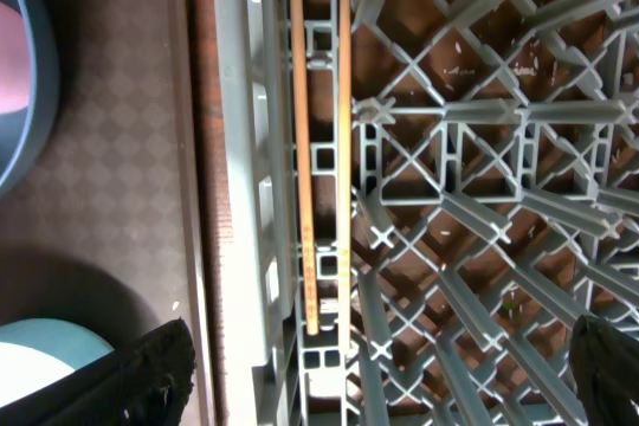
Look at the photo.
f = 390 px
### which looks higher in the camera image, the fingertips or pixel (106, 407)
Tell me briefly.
In the camera image, the fingertips appear higher than pixel (106, 407).

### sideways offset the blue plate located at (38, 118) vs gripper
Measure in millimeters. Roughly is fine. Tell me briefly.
For the blue plate: 162 millimetres to the left.

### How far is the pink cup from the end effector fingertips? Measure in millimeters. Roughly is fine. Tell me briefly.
Around 244 millimetres to the pink cup.

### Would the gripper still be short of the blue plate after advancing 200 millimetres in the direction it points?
nope

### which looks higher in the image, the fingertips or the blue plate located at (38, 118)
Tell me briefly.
In the image, the blue plate located at (38, 118) appears higher than the fingertips.

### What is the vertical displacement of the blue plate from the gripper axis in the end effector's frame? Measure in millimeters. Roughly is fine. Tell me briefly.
Estimate: 36 millimetres up.

